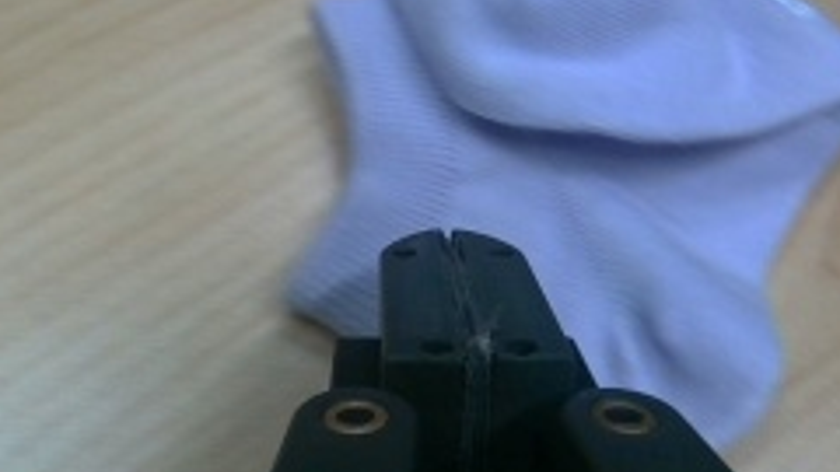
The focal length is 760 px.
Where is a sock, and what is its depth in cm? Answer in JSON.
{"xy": [607, 99], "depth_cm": 13.2}
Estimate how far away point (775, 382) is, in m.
0.121
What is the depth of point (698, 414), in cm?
10.9
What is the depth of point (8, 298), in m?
0.119
